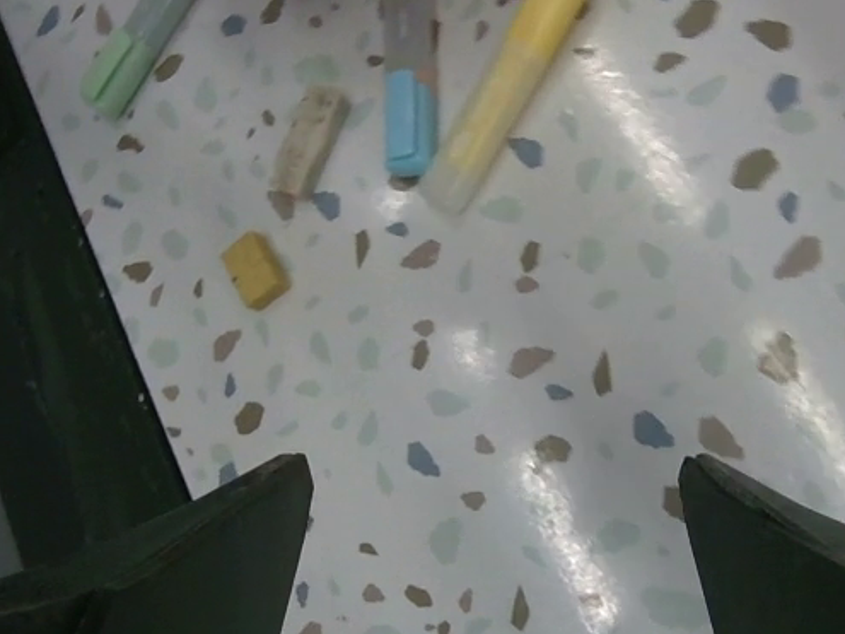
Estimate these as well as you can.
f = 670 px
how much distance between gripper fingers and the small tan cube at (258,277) about 222 mm
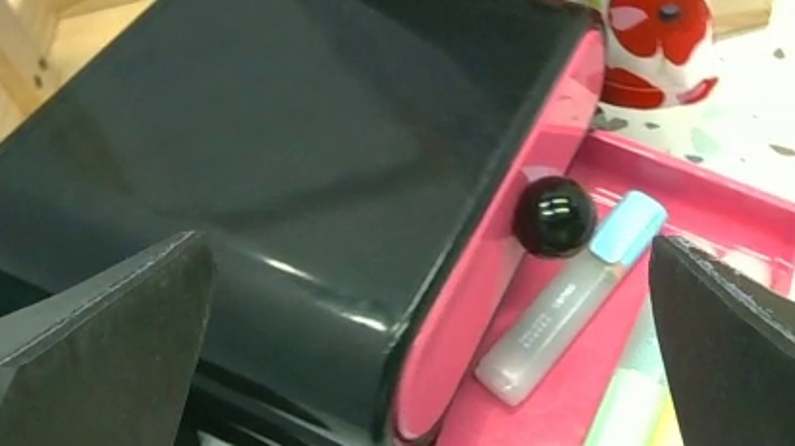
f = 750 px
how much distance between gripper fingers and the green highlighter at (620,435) about 172 mm
